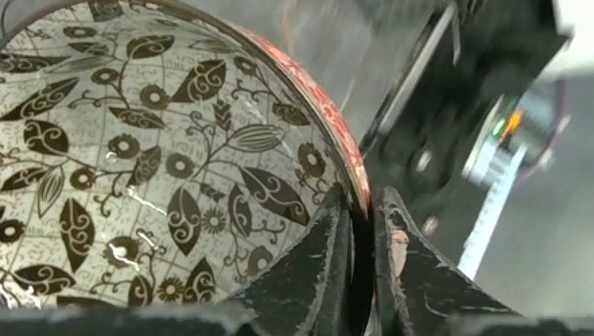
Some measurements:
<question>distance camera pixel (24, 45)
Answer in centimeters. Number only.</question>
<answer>15.0</answer>
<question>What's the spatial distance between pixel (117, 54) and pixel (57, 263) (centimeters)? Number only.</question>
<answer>6.6</answer>
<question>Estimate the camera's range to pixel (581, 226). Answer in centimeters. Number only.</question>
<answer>50.2</answer>
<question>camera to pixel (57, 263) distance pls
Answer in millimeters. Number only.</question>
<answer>186</answer>
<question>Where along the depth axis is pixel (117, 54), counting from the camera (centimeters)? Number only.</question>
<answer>16.6</answer>
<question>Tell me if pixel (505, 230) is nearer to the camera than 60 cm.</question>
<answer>yes</answer>
